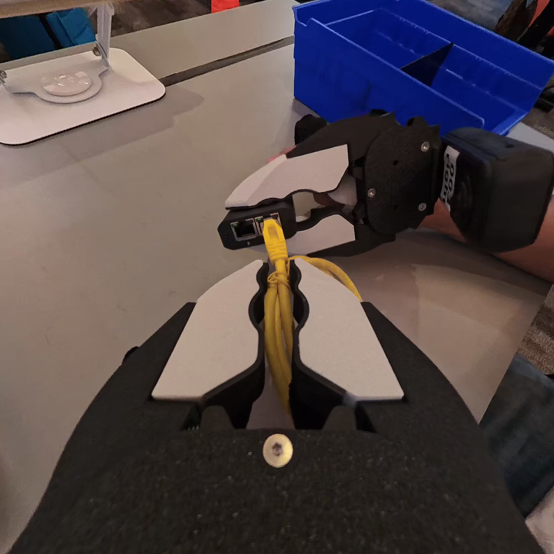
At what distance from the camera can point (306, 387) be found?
70 mm

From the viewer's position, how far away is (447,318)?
0.819 ft

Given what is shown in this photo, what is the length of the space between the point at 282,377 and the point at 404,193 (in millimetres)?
153

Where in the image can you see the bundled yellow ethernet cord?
[279,304]

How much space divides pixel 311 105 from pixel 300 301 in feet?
1.334

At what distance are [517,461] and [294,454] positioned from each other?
0.366 metres

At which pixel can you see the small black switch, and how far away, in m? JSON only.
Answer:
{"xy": [242, 233], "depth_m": 0.169}

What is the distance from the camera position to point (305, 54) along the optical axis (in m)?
0.343

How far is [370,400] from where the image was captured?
0.201ft

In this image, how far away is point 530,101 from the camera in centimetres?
33.7

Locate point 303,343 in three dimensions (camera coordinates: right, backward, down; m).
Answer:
(0.008, -0.077, 0.021)

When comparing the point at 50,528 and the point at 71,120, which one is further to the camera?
the point at 71,120

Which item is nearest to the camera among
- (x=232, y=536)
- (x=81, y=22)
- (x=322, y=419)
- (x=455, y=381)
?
(x=232, y=536)

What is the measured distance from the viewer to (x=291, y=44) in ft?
1.609

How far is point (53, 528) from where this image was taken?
0.140ft

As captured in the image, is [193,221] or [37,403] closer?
[37,403]

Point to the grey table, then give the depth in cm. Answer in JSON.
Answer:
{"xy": [116, 241], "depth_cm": 26.1}

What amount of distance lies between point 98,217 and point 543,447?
0.547 m

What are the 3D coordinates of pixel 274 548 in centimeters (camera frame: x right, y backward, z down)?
(0.0, -3.7, 4.2)

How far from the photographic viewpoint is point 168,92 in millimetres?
386

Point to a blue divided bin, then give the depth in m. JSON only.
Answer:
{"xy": [416, 67], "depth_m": 0.344}
